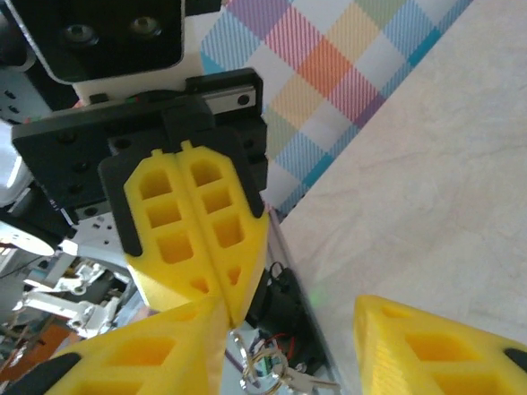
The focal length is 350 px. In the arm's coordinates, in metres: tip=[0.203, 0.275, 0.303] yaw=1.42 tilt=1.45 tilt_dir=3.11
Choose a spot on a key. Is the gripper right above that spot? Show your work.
Key: pixel (300, 379)
Spot straight below the gripper: below the picture
Error right in the picture ≈ -0.263 m
Error up in the picture ≈ 0.159 m
Picture right, in the arm's axes = (cos(yaw), sin(yaw)) = (cos(1.42), sin(1.42)) = (0.150, 0.989)
Picture up, in the arm's axes = (-sin(yaw), cos(yaw)) = (-0.989, 0.150)
Move = error right × picture right + error up × picture up = -0.263 × (0.150, 0.989) + 0.159 × (-0.989, 0.150) = (-0.197, -0.236) m
Target = tip + move = (0.203, 0.275) + (-0.197, -0.236) = (0.006, 0.039) m
Distance to move = √((-0.197)² + (-0.236)²) = 0.307 m
Lined up (within 0.02 m)? 0.307 ≥ 0.02, so no
